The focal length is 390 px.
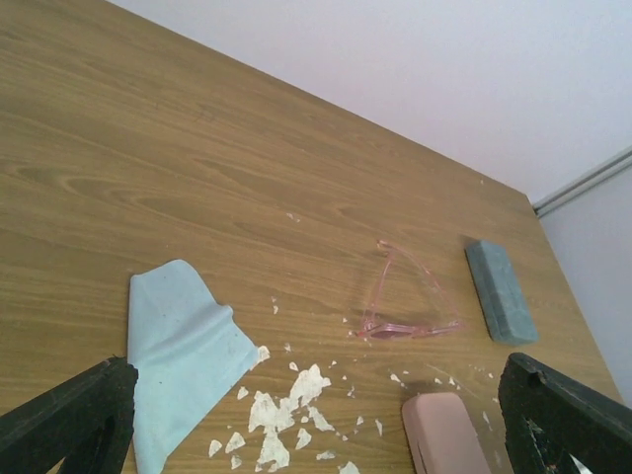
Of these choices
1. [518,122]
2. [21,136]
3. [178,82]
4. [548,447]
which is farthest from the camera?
[518,122]

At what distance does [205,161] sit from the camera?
43.6 cm

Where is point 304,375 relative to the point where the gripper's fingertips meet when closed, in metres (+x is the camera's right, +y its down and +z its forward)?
(-0.010, 0.094, 0.273)

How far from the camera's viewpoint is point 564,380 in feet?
0.242

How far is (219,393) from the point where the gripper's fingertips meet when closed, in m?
0.254

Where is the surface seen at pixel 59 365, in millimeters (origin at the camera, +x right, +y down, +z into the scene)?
(-180, 88, 271)

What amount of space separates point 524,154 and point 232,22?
2.004 feet

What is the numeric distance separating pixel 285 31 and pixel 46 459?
0.574 meters

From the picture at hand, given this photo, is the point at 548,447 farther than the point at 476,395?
No

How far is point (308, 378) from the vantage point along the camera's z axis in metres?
0.369

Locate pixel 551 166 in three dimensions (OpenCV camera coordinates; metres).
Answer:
(0.506, -0.160, 0.820)

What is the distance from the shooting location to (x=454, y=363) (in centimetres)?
48.5

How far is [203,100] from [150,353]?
0.324m

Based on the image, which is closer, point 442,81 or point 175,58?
point 175,58

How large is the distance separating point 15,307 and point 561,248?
98.2cm

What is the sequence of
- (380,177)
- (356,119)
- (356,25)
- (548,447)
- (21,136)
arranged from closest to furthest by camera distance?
(548,447) → (21,136) → (356,25) → (380,177) → (356,119)

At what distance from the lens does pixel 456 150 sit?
76.3 centimetres

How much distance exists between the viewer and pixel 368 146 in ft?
2.090

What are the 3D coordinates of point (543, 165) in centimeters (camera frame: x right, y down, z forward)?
(48.6, -16.1, 81.6)

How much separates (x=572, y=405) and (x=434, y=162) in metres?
0.711

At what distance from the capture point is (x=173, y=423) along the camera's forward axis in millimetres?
289

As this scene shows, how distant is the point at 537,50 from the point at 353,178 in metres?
0.344

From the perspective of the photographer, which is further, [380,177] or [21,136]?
[380,177]

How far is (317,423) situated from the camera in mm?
351

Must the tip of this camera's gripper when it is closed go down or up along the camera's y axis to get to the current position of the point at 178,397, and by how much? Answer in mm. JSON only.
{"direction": "down", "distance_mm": 87}

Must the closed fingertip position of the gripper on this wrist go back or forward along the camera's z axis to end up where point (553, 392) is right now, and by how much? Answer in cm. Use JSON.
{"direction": "back", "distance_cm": 2.3}

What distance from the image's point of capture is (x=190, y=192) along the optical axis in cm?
40.5
